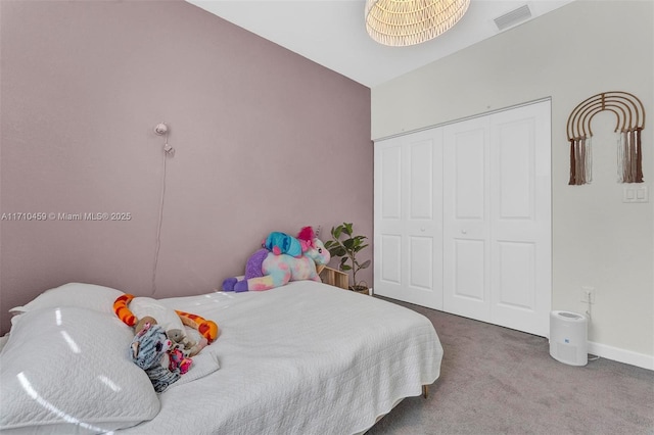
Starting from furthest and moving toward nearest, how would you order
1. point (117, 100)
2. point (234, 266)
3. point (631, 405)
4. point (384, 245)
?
point (384, 245)
point (234, 266)
point (117, 100)
point (631, 405)

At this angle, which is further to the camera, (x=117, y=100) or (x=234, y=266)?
(x=234, y=266)

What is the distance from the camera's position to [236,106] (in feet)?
8.21

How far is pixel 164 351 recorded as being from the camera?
102 centimetres

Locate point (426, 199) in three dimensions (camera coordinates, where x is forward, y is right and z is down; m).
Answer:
(3.21, 1.09, -0.20)

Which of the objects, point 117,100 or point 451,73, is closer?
point 117,100

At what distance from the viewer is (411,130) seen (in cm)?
328

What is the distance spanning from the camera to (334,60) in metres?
3.04

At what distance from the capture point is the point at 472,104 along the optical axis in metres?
2.79

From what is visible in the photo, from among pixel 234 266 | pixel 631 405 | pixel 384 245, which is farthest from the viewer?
pixel 384 245

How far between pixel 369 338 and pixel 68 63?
2.35 meters

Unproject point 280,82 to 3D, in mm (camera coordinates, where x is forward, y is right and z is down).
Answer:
(2791, -443, -1291)

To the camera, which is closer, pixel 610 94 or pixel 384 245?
pixel 610 94

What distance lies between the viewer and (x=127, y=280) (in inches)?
78.1

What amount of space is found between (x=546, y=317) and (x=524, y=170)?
1228 millimetres

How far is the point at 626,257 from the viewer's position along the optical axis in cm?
201

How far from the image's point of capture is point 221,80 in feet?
7.91

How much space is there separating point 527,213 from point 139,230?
3.04m

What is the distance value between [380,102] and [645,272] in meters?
2.83

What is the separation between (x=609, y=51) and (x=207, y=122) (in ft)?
9.84

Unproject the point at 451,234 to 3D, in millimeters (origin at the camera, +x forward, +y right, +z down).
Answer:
(3004, 1274, 173)

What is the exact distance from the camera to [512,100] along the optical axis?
2.54 m

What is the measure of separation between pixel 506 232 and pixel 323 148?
194 centimetres
